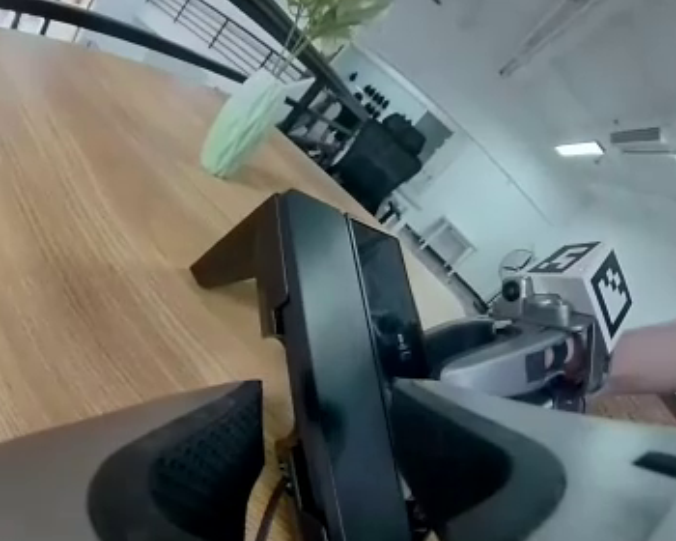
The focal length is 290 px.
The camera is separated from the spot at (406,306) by 15 centimetres.
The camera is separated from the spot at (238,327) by 19 centimetres.
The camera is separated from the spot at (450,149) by 494 centimetres.
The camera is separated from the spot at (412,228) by 544 centimetres.
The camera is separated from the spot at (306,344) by 12 centimetres.
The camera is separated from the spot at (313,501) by 10 centimetres.
